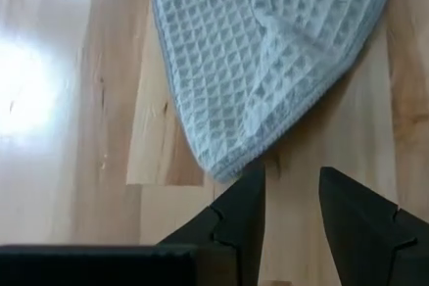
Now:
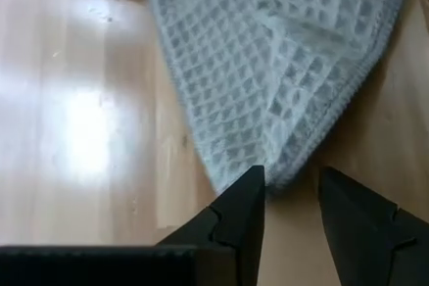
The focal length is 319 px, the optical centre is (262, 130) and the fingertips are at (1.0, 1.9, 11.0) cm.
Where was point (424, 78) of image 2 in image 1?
[379, 91]
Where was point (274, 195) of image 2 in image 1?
[246, 162]
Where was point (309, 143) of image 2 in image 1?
[285, 123]
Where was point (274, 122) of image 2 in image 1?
[257, 103]
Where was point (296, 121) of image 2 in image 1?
[276, 104]
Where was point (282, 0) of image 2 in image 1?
[278, 4]
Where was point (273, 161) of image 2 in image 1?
[251, 134]
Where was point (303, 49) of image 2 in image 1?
[291, 47]
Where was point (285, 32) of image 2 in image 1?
[278, 31]
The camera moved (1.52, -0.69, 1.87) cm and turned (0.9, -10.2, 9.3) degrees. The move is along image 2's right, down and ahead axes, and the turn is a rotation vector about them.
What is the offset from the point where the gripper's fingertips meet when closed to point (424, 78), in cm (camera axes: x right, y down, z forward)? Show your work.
Match in image 1: (379, 91)
Lens distortion: small, but there's too little parallax to triangulate reliably
Estimated depth ~ 10.8 cm
Right of the camera = (x - centre x) * depth / focal length = (424 - 262) * 10.8 / 319 = 5.5 cm
Down from the camera = (y - centre y) * depth / focal length = (78 - 130) * 10.8 / 319 = -1.8 cm
Offset = (right, down, depth) - fingertips = (5.5, -1.8, 10.8) - (1.0, 1.9, 11.0) = (4.5, -3.7, -0.2) cm
Would closing now pinch that exact spot? no
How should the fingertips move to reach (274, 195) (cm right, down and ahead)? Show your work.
Match in image 1: (246, 162)
Lens distortion: small
Without the rotation = (246, 162) rotated by (-0.9, 10.2, -9.3) degrees = (309, 165)
Parallax in x = 309 - 274 = 35 px
Pixels from centre = 309 - 262 = 47 px
Depth = (focal length * move right - pixels from centre * move ahead) / parallax = (319 * 1.52 - 47 * 1.87) / 35 = (484.88 - 87.89) / 35 = 396.99 / 35 = 11.3 cm
Right of the camera = (x - centre x) * depth / focal length = (274 - 262) * 11.3 / 319 = 0.4 cm
Down from the camera = (y - centre y) * depth / focal length = (195 - 130) * 11.3 / 319 = 2.3 cm
Offset = (right, down, depth) - fingertips = (0.4, 2.3, 11.3) - (1.0, 1.9, 11.0) = (-0.6, 0.4, 0.3) cm
Would closing now pinch that exact spot? yes
